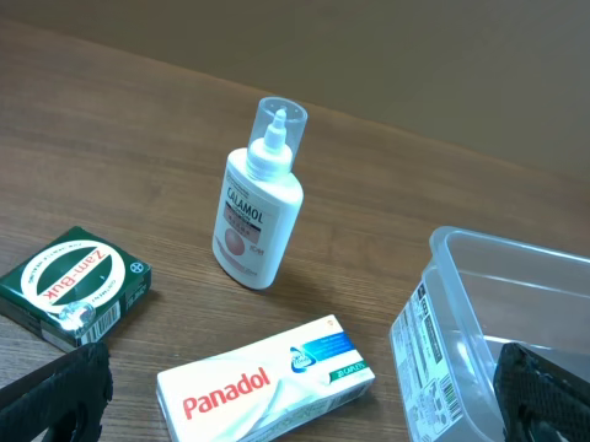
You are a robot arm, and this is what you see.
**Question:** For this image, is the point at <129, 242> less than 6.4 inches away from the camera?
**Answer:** No.

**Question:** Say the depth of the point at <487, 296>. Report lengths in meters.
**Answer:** Looks like 0.267 meters.

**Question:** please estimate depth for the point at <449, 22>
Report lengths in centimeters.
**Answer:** Maybe 52.3 centimeters.

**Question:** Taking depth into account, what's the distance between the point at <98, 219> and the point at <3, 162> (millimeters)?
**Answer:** It comes to 102 millimeters.

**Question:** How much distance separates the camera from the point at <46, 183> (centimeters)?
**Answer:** Depth: 33.3 centimeters.

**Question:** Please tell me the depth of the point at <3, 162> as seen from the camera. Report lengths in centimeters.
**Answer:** 33.8 centimeters.

